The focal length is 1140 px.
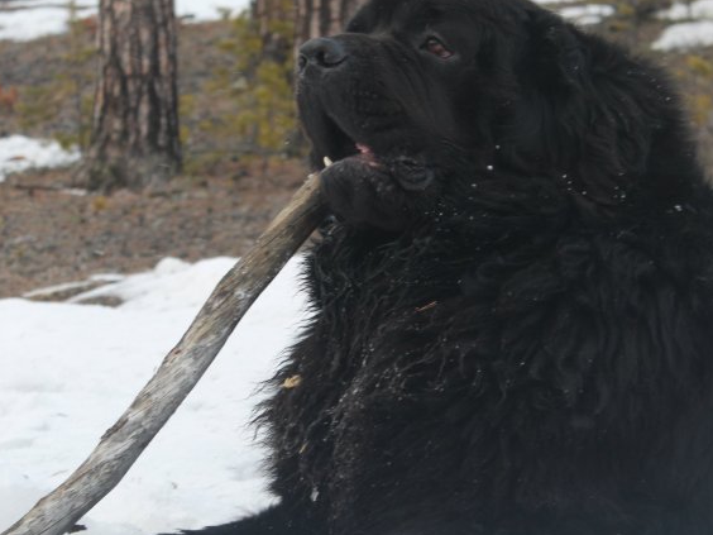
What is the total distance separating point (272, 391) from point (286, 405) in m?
0.30

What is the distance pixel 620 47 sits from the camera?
3.27 meters

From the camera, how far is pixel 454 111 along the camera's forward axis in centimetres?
317

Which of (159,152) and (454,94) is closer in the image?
(454,94)

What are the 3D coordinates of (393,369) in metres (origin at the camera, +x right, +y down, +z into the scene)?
(0.10, 0.27, 2.99)

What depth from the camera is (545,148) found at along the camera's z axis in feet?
10.2

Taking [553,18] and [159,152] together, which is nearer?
[553,18]

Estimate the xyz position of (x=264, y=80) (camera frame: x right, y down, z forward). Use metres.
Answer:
(-0.79, -1.61, 9.78)

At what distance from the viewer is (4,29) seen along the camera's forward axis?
64.0 feet

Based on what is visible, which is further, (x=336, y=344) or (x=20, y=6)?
(x=20, y=6)

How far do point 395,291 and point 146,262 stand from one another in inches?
196

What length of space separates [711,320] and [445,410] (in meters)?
0.74

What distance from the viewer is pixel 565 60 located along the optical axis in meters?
3.12

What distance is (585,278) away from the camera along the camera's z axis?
2.91 metres

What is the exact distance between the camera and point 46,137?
1188 centimetres

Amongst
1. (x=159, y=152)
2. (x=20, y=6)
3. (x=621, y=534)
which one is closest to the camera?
(x=621, y=534)

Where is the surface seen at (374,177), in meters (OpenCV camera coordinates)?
(0.05, -0.24, 3.03)

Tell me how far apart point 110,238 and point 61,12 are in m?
13.4

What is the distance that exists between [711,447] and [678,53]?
12364 mm

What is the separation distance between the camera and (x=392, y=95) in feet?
10.1

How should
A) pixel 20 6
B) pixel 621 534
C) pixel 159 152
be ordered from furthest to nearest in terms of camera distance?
pixel 20 6
pixel 159 152
pixel 621 534

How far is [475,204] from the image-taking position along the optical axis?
3.03 meters

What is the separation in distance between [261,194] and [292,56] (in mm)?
1338
